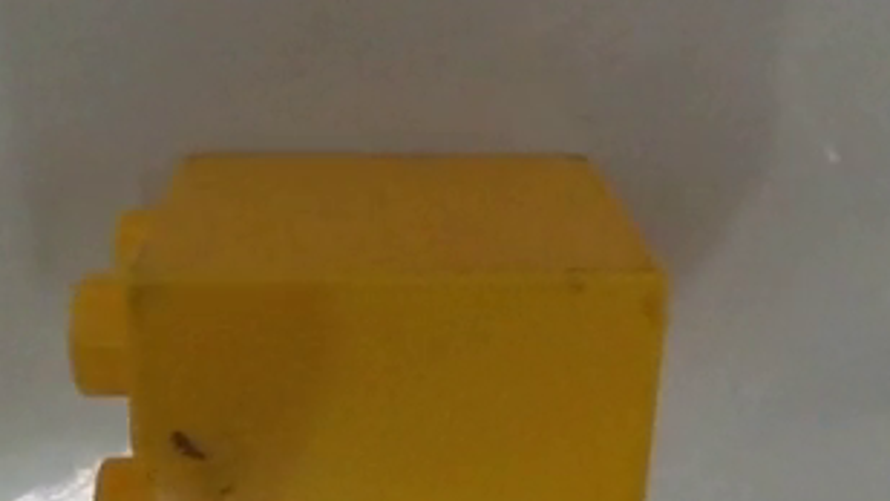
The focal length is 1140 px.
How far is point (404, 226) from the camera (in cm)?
8.6
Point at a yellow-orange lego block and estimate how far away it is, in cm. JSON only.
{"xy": [384, 367], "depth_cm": 7.9}
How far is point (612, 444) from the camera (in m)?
0.08
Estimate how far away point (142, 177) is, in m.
0.10
